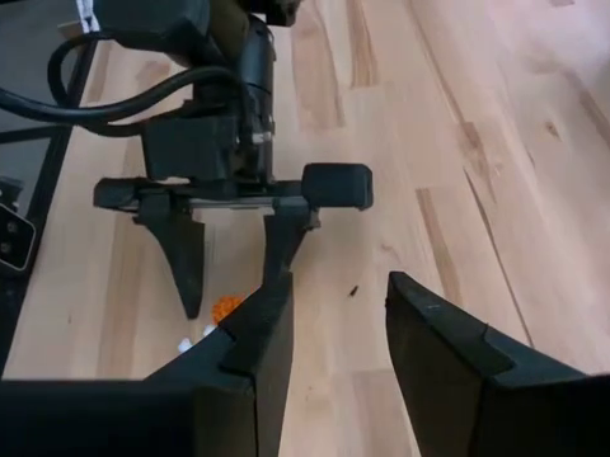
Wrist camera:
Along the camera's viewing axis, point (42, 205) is 369 mm out.
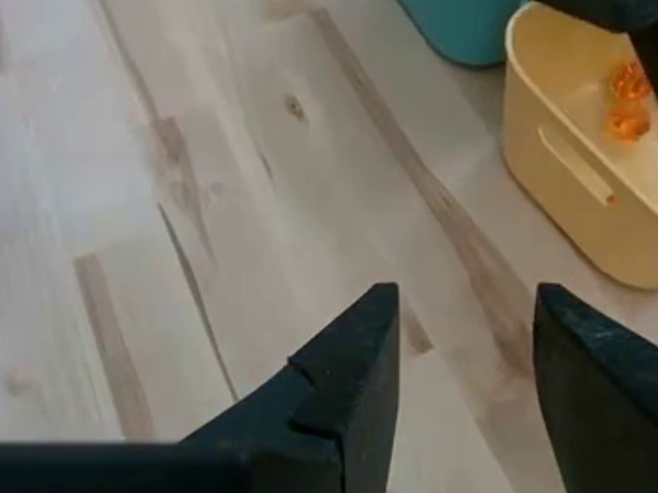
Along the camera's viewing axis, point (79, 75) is 355 mm out.
